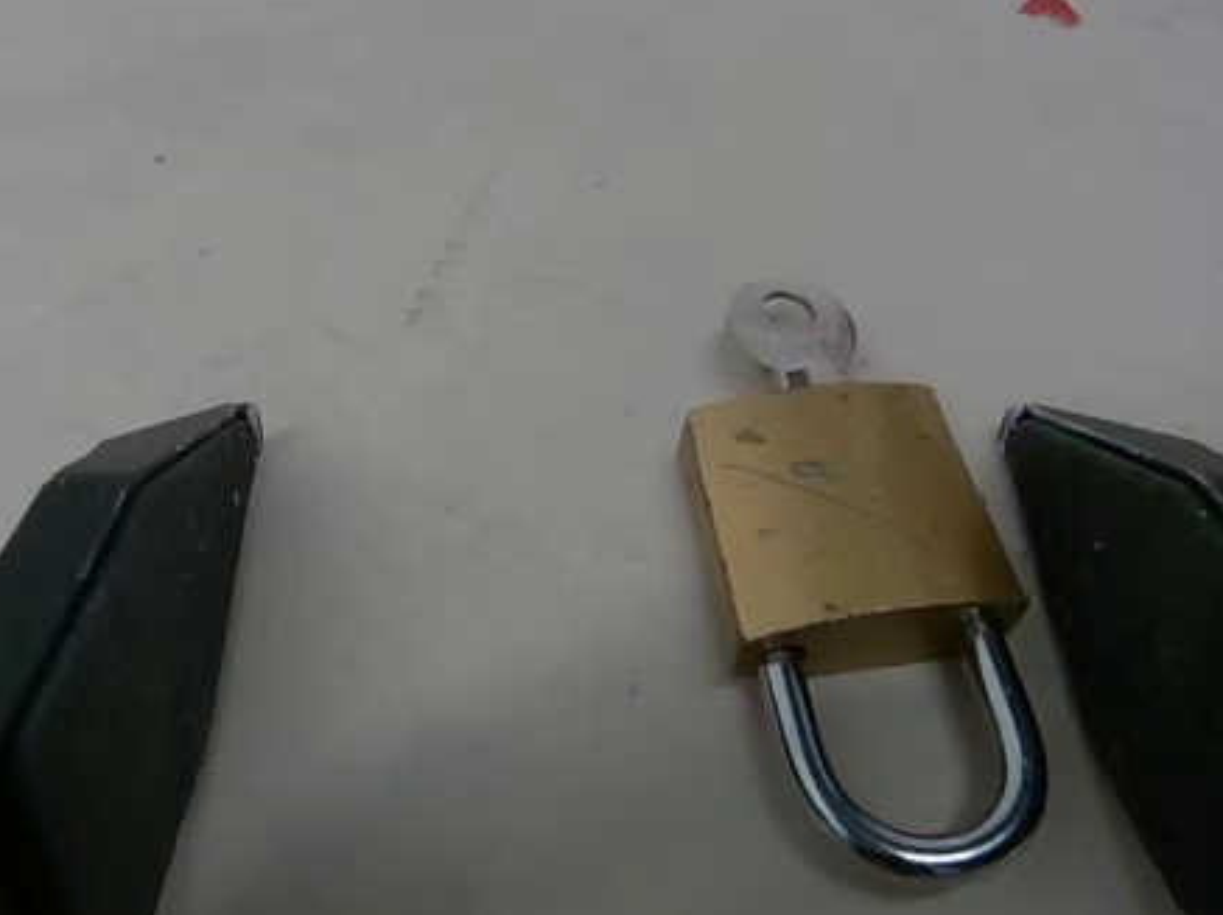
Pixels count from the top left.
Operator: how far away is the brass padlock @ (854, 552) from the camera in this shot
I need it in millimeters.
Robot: 89 mm
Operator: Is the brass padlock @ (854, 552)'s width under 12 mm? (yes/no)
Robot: No
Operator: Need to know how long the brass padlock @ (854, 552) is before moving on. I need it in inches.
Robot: 2.2 in
